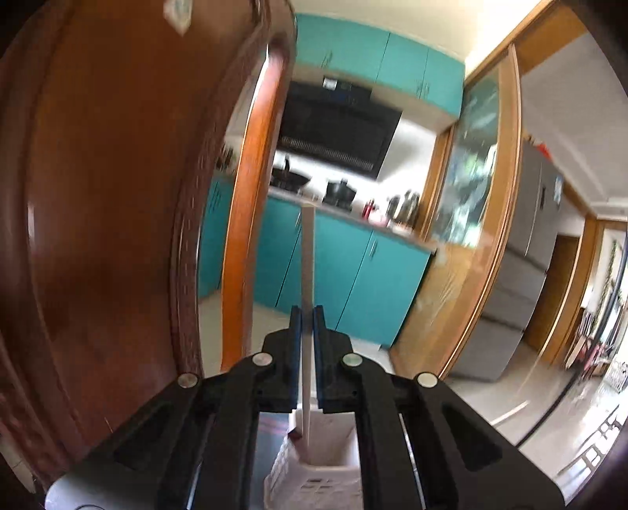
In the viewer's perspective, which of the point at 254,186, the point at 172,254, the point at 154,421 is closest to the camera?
the point at 154,421

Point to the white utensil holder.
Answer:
(314,471)

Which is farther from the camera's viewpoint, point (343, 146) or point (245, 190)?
point (343, 146)

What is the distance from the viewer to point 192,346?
15.2cm

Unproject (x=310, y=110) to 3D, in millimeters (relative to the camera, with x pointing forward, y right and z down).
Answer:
(1562, 38, -1040)

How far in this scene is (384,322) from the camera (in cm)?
146.2

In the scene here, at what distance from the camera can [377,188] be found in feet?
5.967

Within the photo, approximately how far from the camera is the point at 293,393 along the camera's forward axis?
0.070 metres

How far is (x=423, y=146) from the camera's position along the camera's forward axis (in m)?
1.729

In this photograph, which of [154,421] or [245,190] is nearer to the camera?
[154,421]

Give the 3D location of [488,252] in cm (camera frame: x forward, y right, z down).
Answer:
(80.1, 77.9, 0.4)

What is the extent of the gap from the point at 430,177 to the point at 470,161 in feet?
1.826

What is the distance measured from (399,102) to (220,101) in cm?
185.1

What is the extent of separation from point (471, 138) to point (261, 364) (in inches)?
67.14

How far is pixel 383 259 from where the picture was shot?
140.3 centimetres

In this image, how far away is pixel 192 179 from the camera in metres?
0.140

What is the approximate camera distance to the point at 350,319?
1.490 meters

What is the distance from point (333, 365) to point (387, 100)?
1.972m
